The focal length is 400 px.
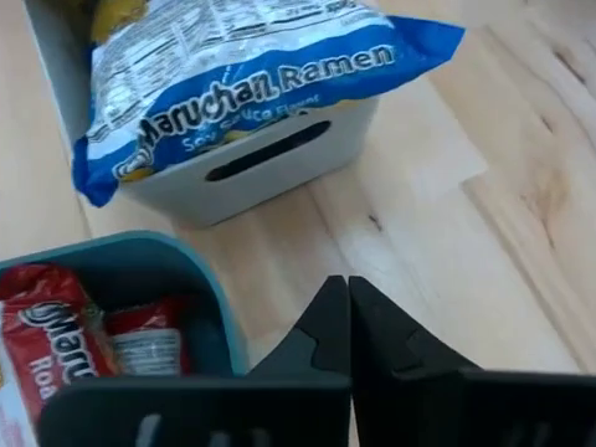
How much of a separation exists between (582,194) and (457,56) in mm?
113

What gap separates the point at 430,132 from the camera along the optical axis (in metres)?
0.241

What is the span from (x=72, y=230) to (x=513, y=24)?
297 millimetres

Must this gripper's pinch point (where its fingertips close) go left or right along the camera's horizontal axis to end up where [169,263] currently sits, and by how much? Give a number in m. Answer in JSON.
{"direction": "left", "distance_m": 0.064}

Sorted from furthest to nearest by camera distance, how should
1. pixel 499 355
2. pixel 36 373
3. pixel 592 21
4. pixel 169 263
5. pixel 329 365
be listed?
pixel 592 21, pixel 499 355, pixel 169 263, pixel 36 373, pixel 329 365

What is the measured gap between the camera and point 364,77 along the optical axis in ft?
0.463

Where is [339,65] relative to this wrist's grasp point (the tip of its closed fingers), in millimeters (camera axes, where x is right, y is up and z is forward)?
(3, 75, 31)

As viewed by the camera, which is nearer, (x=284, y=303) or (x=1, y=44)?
(x=284, y=303)

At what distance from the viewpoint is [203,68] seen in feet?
0.455

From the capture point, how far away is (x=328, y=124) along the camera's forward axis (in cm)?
17.7

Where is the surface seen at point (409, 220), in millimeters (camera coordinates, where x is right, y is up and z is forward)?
(62, 2, 224)

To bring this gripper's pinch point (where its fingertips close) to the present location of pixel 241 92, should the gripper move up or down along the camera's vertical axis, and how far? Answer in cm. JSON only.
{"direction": "up", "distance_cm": 6.4}

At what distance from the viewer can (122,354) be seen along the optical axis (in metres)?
0.170

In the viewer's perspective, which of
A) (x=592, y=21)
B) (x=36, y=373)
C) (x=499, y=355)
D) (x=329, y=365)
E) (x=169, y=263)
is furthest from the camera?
(x=592, y=21)

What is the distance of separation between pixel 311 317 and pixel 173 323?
125mm

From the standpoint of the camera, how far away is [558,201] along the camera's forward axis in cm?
22.1

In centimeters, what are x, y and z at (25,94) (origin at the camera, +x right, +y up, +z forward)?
(-17.7, 8.3, 25.9)

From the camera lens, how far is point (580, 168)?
22.6 cm

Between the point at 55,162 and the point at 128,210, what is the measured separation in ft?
0.168

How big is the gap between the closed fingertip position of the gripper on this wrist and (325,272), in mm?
109

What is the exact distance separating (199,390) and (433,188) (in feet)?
0.711

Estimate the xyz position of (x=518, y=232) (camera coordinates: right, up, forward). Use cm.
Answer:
(12.1, -0.5, 21.7)

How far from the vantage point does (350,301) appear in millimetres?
87

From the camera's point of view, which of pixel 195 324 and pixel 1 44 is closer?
pixel 195 324

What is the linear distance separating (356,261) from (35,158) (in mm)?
194

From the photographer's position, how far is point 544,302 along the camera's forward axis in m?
0.204
